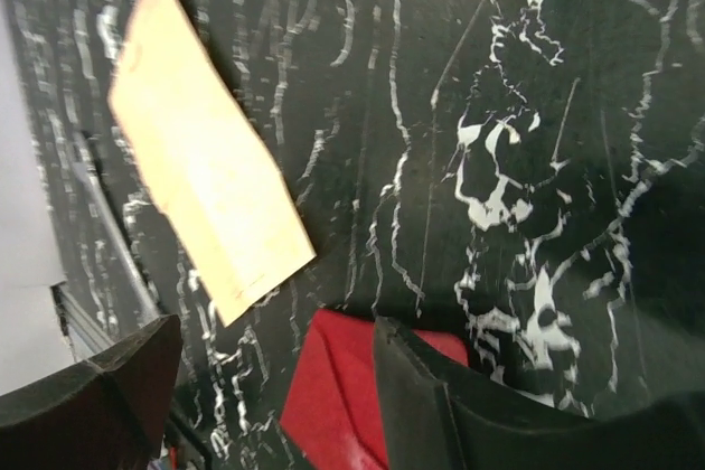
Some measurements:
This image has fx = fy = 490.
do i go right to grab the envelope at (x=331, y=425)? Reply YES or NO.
YES

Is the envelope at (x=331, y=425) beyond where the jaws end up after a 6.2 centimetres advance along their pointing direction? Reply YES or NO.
NO

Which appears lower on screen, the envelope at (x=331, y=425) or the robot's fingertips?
the envelope at (x=331, y=425)

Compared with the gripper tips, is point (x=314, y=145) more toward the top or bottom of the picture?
top

